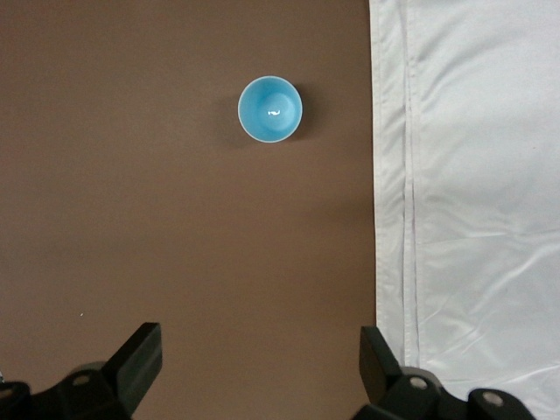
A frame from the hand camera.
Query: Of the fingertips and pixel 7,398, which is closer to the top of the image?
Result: The fingertips.
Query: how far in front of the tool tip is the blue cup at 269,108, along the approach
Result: Approximately 326 mm.
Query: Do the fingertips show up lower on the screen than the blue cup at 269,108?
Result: Yes.
